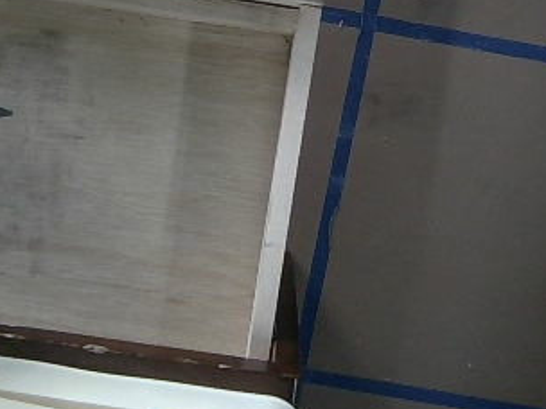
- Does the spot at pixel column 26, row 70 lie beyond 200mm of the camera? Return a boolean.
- True
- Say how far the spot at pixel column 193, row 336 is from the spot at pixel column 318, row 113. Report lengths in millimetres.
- roughly 175mm
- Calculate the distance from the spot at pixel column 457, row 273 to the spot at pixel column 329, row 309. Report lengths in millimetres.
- Just about 87mm.
